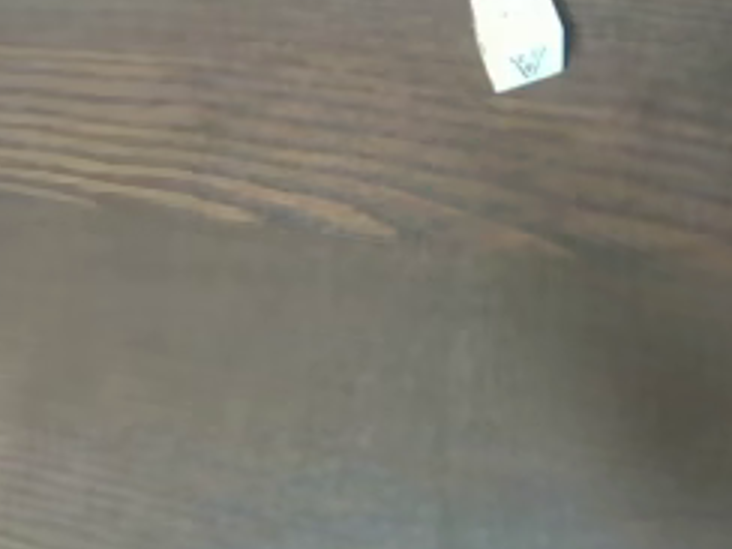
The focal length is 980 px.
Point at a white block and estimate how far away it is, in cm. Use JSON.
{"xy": [514, 13], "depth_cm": 39.4}
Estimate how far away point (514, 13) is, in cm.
39.4
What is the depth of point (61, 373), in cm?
41.4
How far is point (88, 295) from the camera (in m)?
0.423
